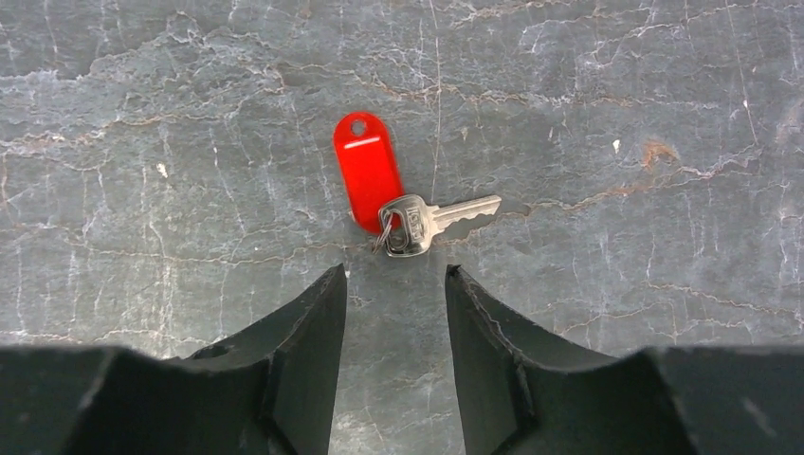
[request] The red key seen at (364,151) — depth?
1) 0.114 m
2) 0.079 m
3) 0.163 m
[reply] 3
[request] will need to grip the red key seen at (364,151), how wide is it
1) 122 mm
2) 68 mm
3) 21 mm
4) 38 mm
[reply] 3
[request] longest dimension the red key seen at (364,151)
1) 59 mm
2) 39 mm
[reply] 2
